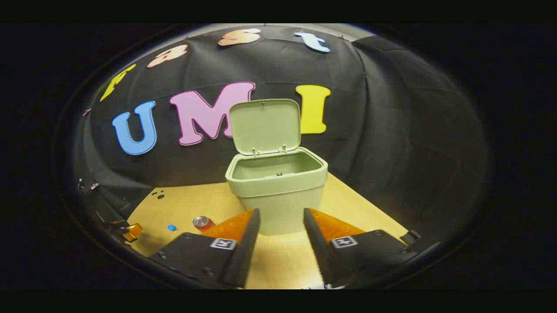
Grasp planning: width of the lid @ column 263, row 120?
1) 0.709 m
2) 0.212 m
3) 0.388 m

2)

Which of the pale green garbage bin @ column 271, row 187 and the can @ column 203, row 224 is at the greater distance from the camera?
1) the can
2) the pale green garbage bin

1)

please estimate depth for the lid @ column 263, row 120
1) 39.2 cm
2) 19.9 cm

1)

